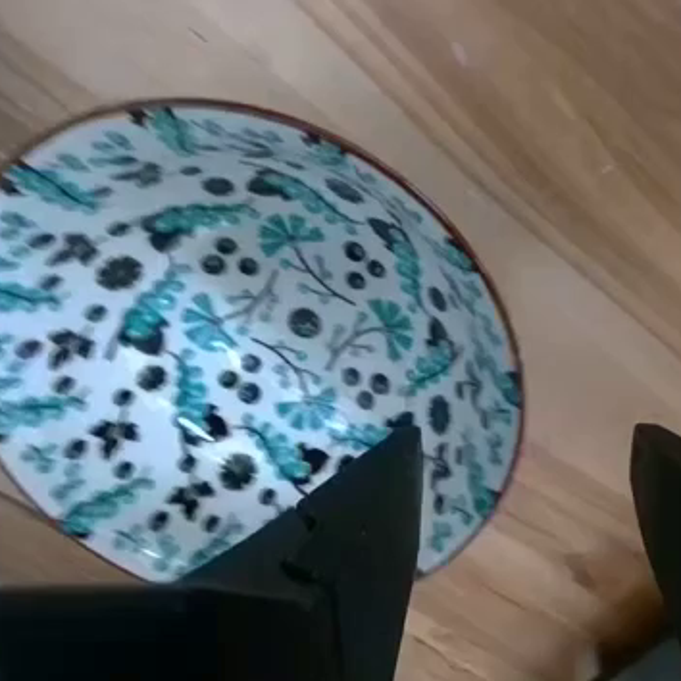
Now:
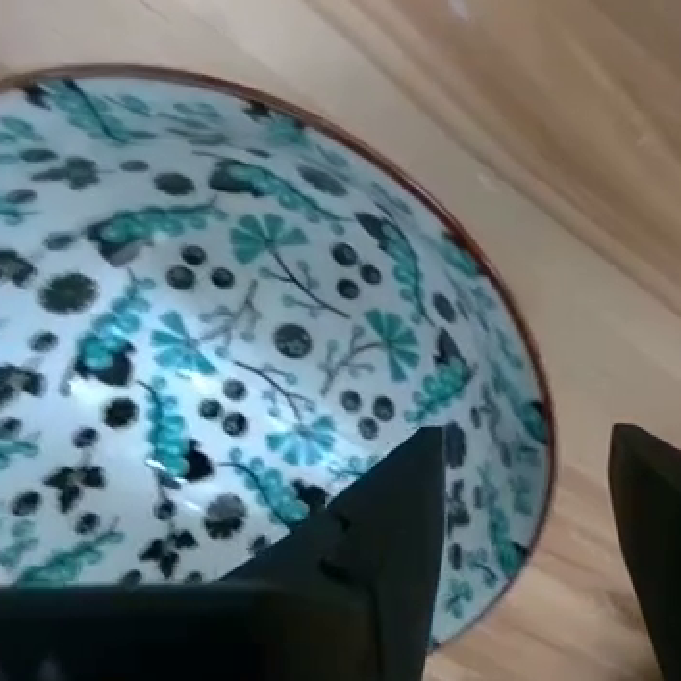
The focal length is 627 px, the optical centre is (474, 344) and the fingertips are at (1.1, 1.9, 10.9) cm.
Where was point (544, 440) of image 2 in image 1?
[516, 404]
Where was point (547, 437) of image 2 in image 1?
[519, 401]
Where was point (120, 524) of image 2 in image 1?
[151, 472]
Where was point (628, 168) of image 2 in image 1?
[592, 192]
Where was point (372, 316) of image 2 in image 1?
[375, 304]
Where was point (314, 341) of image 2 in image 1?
[323, 324]
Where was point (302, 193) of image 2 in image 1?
[326, 199]
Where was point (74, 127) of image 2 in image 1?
[158, 141]
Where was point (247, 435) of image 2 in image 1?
[259, 403]
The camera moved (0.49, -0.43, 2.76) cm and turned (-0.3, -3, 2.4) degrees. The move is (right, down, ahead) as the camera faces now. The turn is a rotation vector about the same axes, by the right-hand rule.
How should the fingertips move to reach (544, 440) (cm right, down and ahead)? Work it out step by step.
Match in image 1: (516, 404)
Lens distortion: small
Corrected for the turn = (516, 404) rotated by (0.3, 3, -2.4) degrees = (552, 398)
Shift in y = 398 - 440 = -42 px
Pixels from centre = 398 - 344 = 54 px
Depth = (focal length × move down - pixels from centre × move ahead) / shift = (627 × (-0.43) - 54 × 2.76) / (-42) = (-269.61 - 149.04) / (-42) = -418.65 / (-42) = 10.0 cm
Right of the camera = (x - centre x) × depth / focal length = (544 - 474) × 10.0 / 627 = 1.1 cm
Down from the camera = (y - centre y) × depth / focal length = (440 - 344) × 10.0 / 627 = 1.5 cm
Offset = (right, down, depth) - fingertips = (1.1, 1.5, 10.0) - (1.1, 1.9, 10.9) = (0.0, -0.4, -0.9) cm
Between the fingers? yes
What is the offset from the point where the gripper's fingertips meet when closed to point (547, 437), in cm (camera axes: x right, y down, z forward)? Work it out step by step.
Match in image 1: (519, 401)
Lens distortion: small
Corrected for the turn = (519, 401) rotated by (0.3, 3, -2.4) degrees = (554, 395)
Shift in y = 395 - 437 = -42 px
Pixels from centre = 395 - 344 = 51 px
Depth = (focal length × move down - pixels from centre × move ahead) / shift = (627 × (-0.43) - 51 × 2.76) / (-42) = (-269.61 - 140.76) / (-42) = -410.37 / (-42) = 9.8 cm
Right of the camera = (x - centre x) × depth / focal length = (547 - 474) × 9.8 / 627 = 1.1 cm
Down from the camera = (y - centre y) × depth / focal length = (437 - 344) × 9.8 / 627 = 1.5 cm
Offset = (right, down, depth) - fingertips = (1.1, 1.5, 9.8) - (1.1, 1.9, 10.9) = (0.0, -0.4, -1.1) cm
Between the fingers? yes
